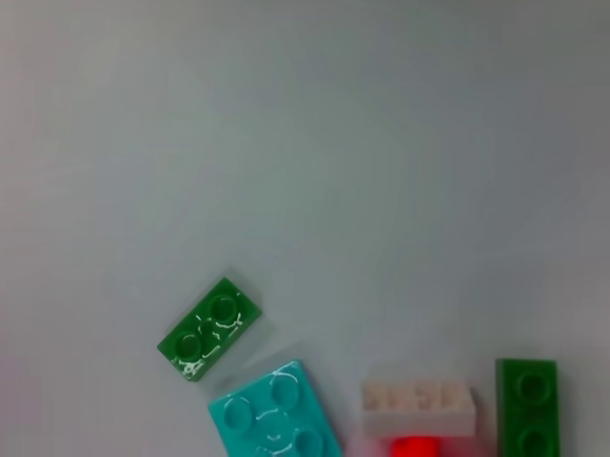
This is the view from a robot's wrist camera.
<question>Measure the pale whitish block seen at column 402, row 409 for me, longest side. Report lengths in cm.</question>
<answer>3</answer>
